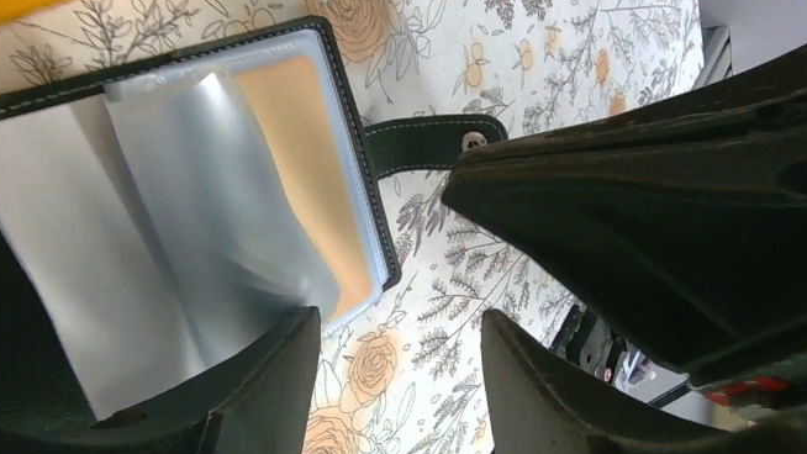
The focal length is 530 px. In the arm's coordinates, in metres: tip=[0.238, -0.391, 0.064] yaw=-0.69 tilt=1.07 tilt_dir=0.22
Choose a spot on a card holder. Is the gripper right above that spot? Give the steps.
Card holder: at (191, 181)
Where the gripper would land: (340, 302)
Error right in the image ≈ -0.047 m
Error up in the image ≈ 0.036 m
Image right, in the arm's axes = (cos(yaw), sin(yaw)) = (cos(-0.69), sin(-0.69)) = (0.771, -0.637)
Image up, in the arm's axes = (-sin(yaw), cos(yaw)) = (0.637, 0.771)
Move = error right · image right + error up · image up = -0.047 · (0.771, -0.637) + 0.036 · (0.637, 0.771) = (-0.013, 0.058) m
Target = tip + move = (0.238, -0.391) + (-0.013, 0.058) = (0.225, -0.333) m
Distance to move = √((-0.013)² + 0.058²) = 0.059 m
Lined up (within 0.02 m)? 0.059 ≥ 0.02, so no
